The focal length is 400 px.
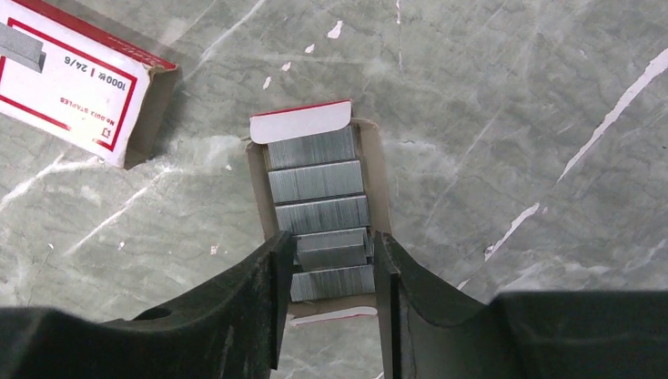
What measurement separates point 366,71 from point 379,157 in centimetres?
3.1

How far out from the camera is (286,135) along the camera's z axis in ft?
0.448

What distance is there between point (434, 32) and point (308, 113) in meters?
0.053

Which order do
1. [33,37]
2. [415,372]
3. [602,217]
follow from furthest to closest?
1. [602,217]
2. [33,37]
3. [415,372]

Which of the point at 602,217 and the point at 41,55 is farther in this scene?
the point at 602,217

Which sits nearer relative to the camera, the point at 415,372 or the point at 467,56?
the point at 415,372

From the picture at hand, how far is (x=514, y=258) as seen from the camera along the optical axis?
159 millimetres

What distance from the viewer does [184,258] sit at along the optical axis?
0.166m

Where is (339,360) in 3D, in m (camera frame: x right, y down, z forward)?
(0.002, 0.077, 0.177)

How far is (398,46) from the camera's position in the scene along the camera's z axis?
0.455 feet

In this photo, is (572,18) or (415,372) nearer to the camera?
(415,372)

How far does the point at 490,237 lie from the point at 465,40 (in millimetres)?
76

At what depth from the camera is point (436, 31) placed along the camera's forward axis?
0.448 feet

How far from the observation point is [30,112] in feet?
0.443

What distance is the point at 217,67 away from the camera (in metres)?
0.143

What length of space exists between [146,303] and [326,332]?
79 millimetres

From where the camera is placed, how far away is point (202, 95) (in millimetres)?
147

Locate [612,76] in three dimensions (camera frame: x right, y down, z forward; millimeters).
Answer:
(100, -41, 138)

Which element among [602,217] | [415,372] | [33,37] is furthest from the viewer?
[602,217]

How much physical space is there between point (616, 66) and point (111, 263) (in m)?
0.211

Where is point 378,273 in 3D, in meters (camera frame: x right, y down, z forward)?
(0.014, 0.027, 0.128)

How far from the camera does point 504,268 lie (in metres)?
0.161

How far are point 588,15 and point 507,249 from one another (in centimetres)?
9.0
